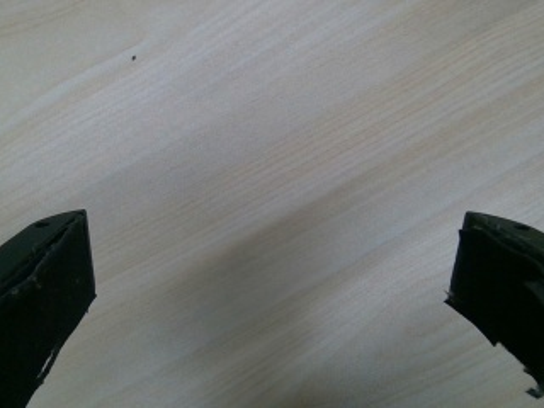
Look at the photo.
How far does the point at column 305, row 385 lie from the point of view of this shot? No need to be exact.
15 centimeters

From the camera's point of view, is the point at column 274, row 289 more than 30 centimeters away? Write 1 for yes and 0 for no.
0

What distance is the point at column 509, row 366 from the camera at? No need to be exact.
15 centimeters

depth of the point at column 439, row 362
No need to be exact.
15 centimeters

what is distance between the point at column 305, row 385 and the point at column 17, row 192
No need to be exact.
14 centimeters

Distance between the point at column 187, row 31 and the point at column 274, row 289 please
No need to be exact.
12 centimeters

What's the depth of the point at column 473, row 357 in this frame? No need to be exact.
15 centimeters

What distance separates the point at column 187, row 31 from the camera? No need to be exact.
16 centimeters

